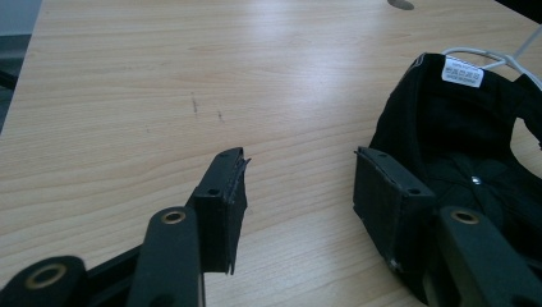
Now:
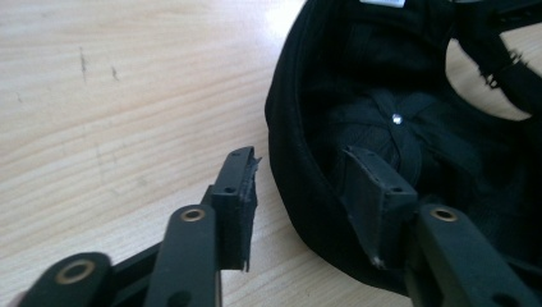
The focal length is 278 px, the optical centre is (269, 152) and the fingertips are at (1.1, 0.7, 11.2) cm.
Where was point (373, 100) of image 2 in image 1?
[454, 162]
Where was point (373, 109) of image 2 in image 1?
[455, 169]
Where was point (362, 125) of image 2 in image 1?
[446, 183]
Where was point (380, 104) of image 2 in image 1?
[460, 165]
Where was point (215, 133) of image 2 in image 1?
[307, 176]
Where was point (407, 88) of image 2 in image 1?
[481, 155]
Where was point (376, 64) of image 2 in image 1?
[449, 130]
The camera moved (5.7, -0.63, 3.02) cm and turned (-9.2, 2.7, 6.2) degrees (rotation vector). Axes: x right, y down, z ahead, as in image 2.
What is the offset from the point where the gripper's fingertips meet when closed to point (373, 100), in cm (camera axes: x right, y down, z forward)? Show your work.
Same point in image 1: (454, 162)
Lens distortion: small
Corrected for the turn = (454, 162) rotated by (9.2, -2.7, -6.2) degrees = (435, 99)
Shift in x = 435 - 373 = 62 px
Pixels from centre = 435 - 269 = 166 px
Depth = (focal length · move right - pixels from centre · move ahead) / shift = (278 · 5.7 - 166 · 3.02) / 62 = (1584.6 - 501.32) / 62 = 1083.28 / 62 = 17.5 cm
Right of the camera = (x - centre x) · depth / focal length = (373 - 269) · 17.5 / 278 = 6.5 cm
Down from the camera = (y - centre y) · depth / focal length = (100 - 152) · 17.5 / 278 = -3.3 cm
Offset = (right, down, depth) - fingertips = (6.5, -3.3, 17.5) - (1.1, 0.7, 11.2) = (5.4, -4.0, 6.3) cm
Between the fingers? no
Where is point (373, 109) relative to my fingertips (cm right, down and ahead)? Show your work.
Same point in image 1: (455, 169)
Lens distortion: small
Corrected for the turn = (455, 169) rotated by (9.2, -2.7, -6.2) degrees = (436, 105)
Shift in x = 436 - 373 = 63 px
Pixels from centre = 436 - 269 = 167 px
Depth = (focal length · move right - pixels from centre · move ahead) / shift = (278 · 5.7 - 167 · 3.02) / 63 = (1584.6 - 504.34) / 63 = 1080.26 / 63 = 17.1 cm
Right of the camera = (x - centre x) · depth / focal length = (373 - 269) · 17.1 / 278 = 6.4 cm
Down from the camera = (y - centre y) · depth / focal length = (109 - 152) · 17.1 / 278 = -2.6 cm
Offset = (right, down, depth) - fingertips = (6.4, -2.6, 17.1) - (1.1, 0.7, 11.2) = (5.3, -3.3, 5.9) cm
Between the fingers? no
